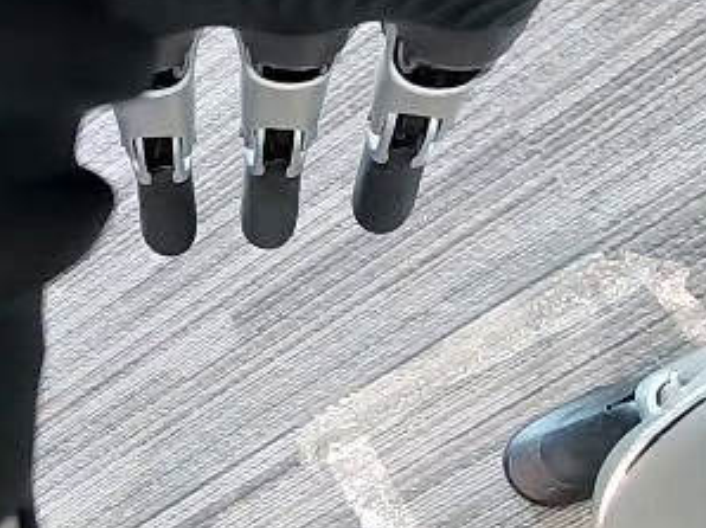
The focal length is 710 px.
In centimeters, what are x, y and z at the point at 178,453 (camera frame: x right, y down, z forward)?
(-15.0, 16.5, 59.9)

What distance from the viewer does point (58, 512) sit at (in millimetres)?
612

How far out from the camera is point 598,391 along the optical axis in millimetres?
543

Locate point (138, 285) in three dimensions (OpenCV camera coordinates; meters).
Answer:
(-0.194, 0.020, 0.624)

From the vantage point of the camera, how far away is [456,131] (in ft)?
1.953

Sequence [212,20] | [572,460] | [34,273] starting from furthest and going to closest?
[572,460] → [212,20] → [34,273]

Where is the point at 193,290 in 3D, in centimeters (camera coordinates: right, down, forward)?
(-14.1, 2.3, 61.4)

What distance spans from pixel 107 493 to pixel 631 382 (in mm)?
432

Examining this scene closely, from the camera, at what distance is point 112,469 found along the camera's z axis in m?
0.608

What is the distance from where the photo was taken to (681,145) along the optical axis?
57.3 centimetres

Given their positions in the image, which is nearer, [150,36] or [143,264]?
[150,36]

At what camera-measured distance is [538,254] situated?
57.7cm

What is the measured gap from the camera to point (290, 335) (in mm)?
597

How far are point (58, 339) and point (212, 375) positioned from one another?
0.158m

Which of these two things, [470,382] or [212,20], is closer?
[212,20]

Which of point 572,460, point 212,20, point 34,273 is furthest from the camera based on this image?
point 572,460

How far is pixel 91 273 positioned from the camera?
632 mm

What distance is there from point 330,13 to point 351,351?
0.517 metres

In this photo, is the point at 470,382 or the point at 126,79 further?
the point at 470,382

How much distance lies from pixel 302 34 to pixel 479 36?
0.029 m

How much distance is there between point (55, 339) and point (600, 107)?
0.498 metres

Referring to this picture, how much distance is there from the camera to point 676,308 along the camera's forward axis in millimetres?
561

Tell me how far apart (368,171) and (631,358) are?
1.465 feet
